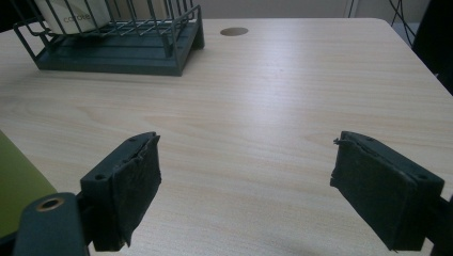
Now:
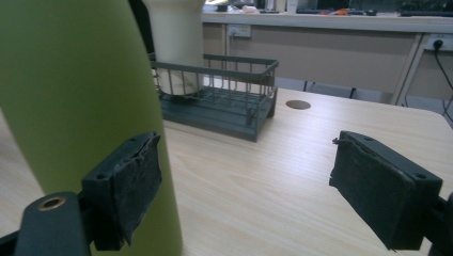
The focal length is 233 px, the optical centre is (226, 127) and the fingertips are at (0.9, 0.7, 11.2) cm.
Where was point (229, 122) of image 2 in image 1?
[144, 57]
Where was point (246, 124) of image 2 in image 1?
[165, 56]
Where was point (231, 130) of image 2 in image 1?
[147, 67]
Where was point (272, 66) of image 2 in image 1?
out of view
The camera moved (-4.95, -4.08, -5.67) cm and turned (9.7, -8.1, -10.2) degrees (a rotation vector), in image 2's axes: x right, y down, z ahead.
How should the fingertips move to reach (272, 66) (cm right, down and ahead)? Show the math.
Match in image 1: out of view, so can't triangulate
Depth ≈ 34.1 cm
Right of the camera ≈ 6.9 cm
Down from the camera ≈ -9.0 cm
Offset = (right, down, depth) - fingertips = (6.9, -9.0, 34.1) - (0.9, 0.7, 11.2) = (6.0, -9.7, 22.9) cm
Between the fingers? no
